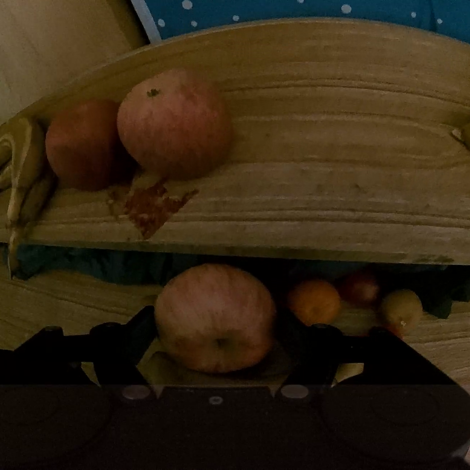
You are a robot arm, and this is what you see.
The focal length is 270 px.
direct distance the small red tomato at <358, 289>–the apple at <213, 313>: 9.8 cm.
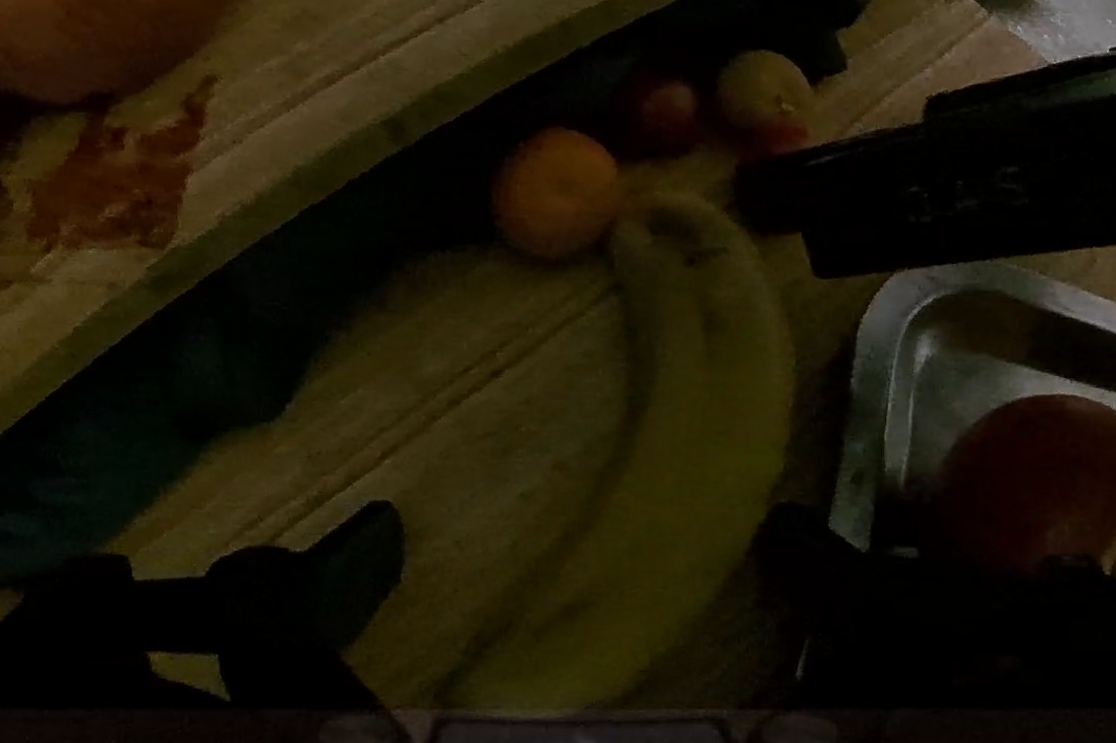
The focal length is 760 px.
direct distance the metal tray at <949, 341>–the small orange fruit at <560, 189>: 11.0 cm.
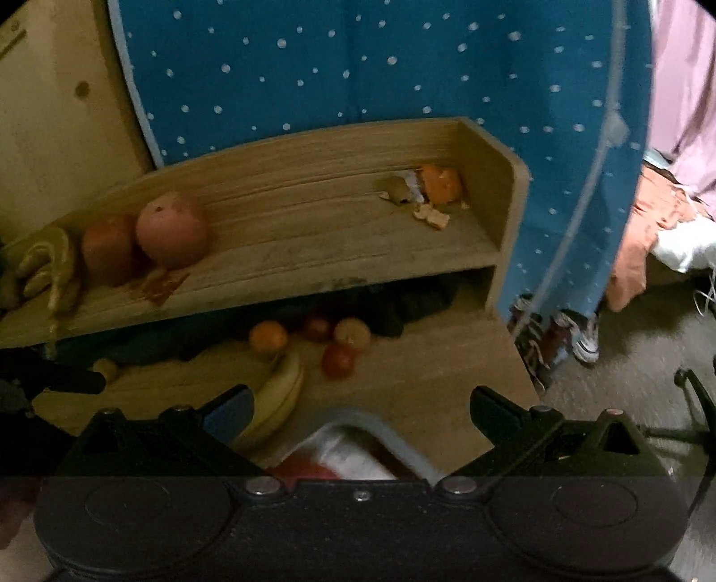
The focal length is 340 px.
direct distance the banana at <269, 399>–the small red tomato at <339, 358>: 6.2 cm.
